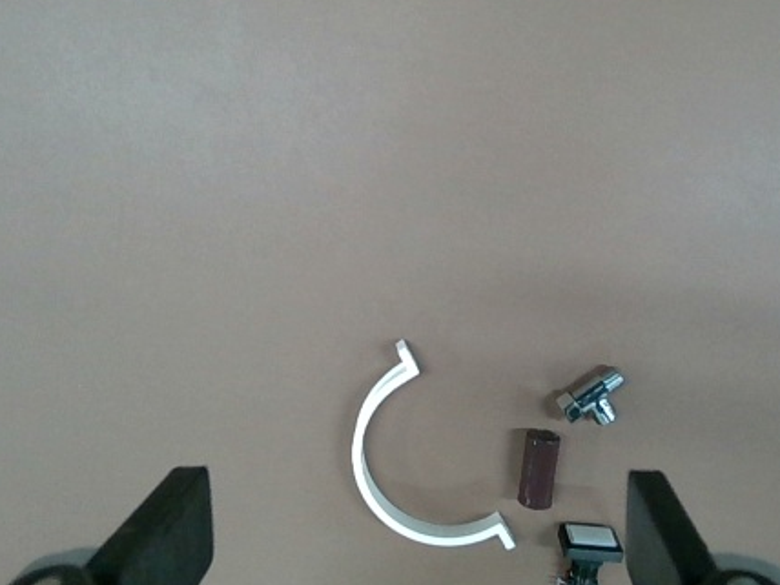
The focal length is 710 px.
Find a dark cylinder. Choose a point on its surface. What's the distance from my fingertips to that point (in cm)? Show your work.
Where the fingertips would meet: at (418, 509), depth: about 16.4 cm
Dark cylinder: at (540, 454), depth: about 59.3 cm
Forward = object depth - fingertip depth = 59.3 - 16.4 = 42.9 cm
Right of the fingertips: about 7.5 cm
Down from the fingertips: about 11.6 cm
Distance = sqrt(forward^2 + right^2 + down^2) = sqrt(42.9^2 + 7.5^2 + 11.6^2) = 45.1 cm
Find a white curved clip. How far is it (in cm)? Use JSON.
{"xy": [487, 527], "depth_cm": 60.2}
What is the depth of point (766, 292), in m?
0.621
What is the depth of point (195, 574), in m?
0.143
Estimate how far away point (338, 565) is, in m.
0.611
